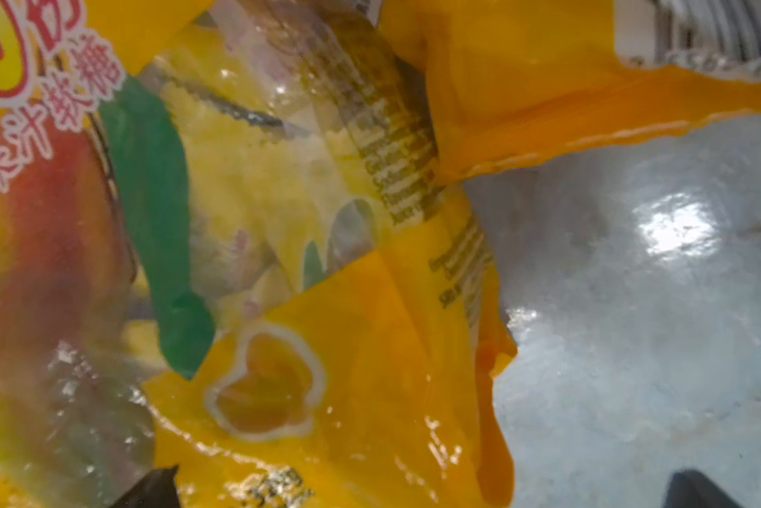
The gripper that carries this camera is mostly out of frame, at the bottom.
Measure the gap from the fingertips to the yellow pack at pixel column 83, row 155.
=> 9.1 cm
